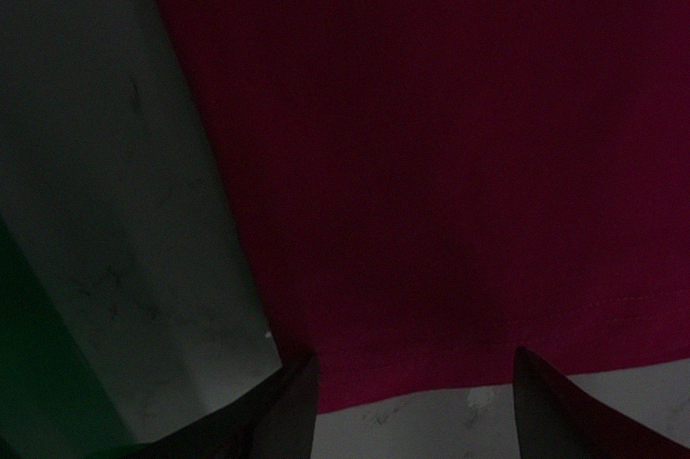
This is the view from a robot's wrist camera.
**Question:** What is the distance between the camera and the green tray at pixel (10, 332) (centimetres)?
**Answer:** Roughly 10.5 centimeters.

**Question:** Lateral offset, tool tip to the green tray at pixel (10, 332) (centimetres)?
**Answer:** Left 7.5 centimeters.

